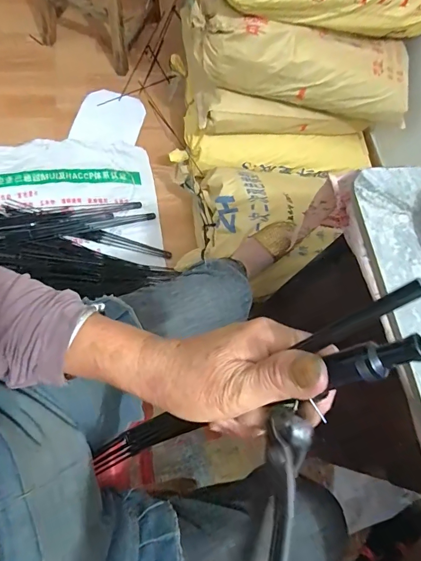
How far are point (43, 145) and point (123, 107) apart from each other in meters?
0.348

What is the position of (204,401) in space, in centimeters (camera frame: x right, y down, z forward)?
(-0.3, 6.7, 21.0)

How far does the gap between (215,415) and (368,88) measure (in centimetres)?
112.1

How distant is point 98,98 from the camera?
137.2cm

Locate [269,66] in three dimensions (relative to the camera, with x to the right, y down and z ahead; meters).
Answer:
(0.154, -0.561, 0.950)

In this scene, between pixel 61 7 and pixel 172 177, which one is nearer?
pixel 172 177

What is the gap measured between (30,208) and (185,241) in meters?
0.502

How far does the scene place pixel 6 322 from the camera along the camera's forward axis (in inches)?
9.42

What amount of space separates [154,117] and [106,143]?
263 millimetres

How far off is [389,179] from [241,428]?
32.4cm

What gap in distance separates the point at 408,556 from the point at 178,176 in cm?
129.1

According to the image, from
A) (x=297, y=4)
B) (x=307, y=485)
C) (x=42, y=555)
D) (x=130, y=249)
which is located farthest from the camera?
(x=130, y=249)

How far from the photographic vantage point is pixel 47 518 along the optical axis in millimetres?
298

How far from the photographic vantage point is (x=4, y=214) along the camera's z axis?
113.5cm

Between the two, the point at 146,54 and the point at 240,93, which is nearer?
the point at 240,93

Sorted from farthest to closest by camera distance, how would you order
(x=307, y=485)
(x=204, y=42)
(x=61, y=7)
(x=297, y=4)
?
(x=61, y=7), (x=204, y=42), (x=297, y=4), (x=307, y=485)

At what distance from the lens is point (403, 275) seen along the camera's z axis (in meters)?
0.370

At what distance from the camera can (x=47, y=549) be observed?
0.939 ft

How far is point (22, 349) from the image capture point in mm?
239

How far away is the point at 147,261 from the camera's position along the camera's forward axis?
117.1 centimetres

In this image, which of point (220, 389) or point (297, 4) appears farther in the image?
point (297, 4)

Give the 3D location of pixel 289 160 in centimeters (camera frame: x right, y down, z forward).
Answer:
(27.5, -42.0, 128.1)

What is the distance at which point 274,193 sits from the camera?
1045 mm
